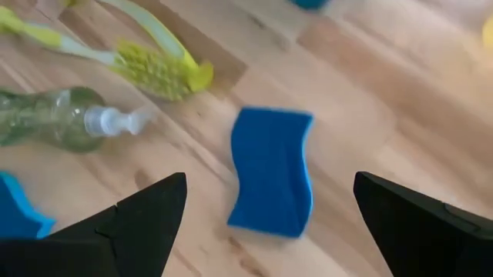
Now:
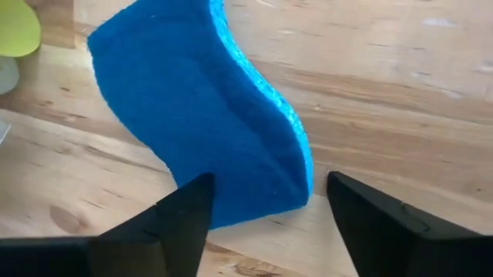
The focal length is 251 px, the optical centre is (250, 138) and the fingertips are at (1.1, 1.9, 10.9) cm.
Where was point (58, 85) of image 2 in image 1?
[196, 110]
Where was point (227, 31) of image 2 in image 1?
[304, 147]
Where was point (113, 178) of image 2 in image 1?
[194, 174]
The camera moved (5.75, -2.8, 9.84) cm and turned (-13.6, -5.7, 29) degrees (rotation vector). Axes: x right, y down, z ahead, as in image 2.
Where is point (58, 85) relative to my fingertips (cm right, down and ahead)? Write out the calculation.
Same point in image 1: (196, 110)
Lens distortion: small
Corrected for the turn = (196, 110) rotated by (13.6, 5.7, -29) degrees = (197, 76)
Shift in x = 197 - 58 = 139 px
Pixels from centre = 197 - 250 = -53 px
Depth = (focal length * move right - pixels from centre * move ahead) / shift = (251 * 5.75 - (-53) * 9.84) / 139 = (1443.25 - (-521.52)) / 139 = 1964.77 / 139 = 14.1 cm
Right of the camera ≈ -11.0 cm
Down from the camera ≈ -3.1 cm
Offset = (right, down, depth) - fingertips = (-11.0, -3.1, 14.1) - (1.1, 1.9, 10.9) = (-12.1, -5.0, 3.2) cm
Between the fingers? no
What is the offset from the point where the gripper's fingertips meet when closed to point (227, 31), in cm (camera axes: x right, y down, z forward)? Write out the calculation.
Same point in image 1: (304, 147)
Lens distortion: small
Corrected for the turn = (304, 147) rotated by (13.6, 5.7, -29) degrees = (314, 53)
Shift in x = 314 - 227 = 87 px
Pixels from centre = 314 - 250 = 64 px
Depth = (focal length * move right - pixels from centre * move ahead) / shift = (251 * 5.75 - 64 * 9.84) / 87 = (1443.25 - 629.76) / 87 = 813.49 / 87 = 9.4 cm
Right of the camera = (x - centre x) * depth / focal length = (227 - 250) * 9.4 / 251 = -0.9 cm
Down from the camera = (y - centre y) * depth / focal length = (31 - 138) * 9.4 / 251 = -4.0 cm
Offset = (right, down, depth) - fingertips = (-0.9, -4.0, 9.4) - (1.1, 1.9, 10.9) = (-2.0, -5.9, -1.5) cm
Between the fingers? no
